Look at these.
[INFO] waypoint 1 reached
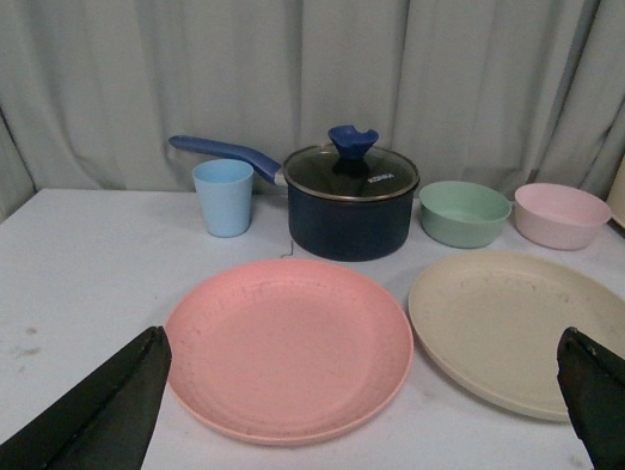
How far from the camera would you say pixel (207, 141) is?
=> About 25.5 inches.
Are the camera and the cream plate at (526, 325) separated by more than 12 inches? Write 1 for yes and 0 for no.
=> 1
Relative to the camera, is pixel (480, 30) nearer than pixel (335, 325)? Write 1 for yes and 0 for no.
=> 0
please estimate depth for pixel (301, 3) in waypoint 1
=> About 22.1 inches.
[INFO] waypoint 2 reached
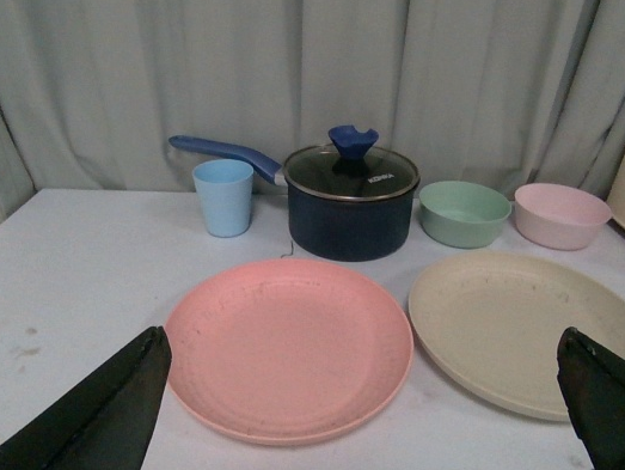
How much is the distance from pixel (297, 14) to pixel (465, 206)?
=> About 13.5 inches.
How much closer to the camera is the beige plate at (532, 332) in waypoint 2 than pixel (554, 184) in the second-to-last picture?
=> 8.3 inches.
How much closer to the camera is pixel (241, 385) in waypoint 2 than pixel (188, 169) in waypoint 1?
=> 11.2 inches.
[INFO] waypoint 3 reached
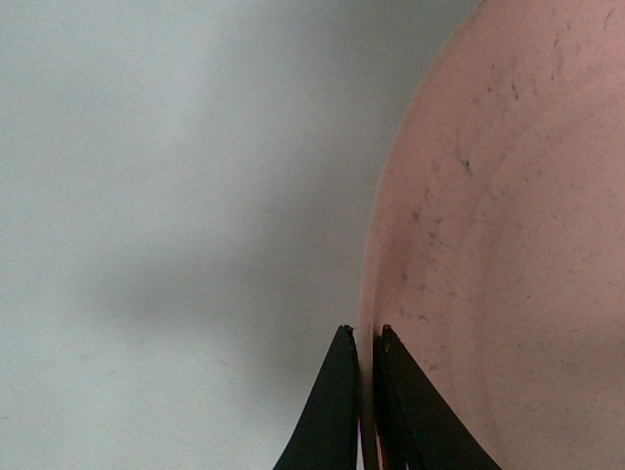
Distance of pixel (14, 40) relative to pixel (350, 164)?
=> About 4.5 inches.
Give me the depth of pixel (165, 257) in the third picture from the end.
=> About 23.0 inches.
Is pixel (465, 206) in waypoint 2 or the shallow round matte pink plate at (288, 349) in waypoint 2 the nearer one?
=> The shallow round matte pink plate at (288, 349) in waypoint 2.
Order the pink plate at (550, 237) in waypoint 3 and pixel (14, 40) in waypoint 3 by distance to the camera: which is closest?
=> The pink plate at (550, 237) in waypoint 3.
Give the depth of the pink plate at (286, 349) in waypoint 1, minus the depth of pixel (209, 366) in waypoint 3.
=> 12.3 inches.
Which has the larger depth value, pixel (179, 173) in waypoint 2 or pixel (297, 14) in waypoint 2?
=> Pixel (179, 173) in waypoint 2.
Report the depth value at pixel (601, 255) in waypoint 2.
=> About 24.0 inches.
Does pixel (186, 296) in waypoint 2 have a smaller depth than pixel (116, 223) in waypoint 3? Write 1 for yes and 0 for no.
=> 0
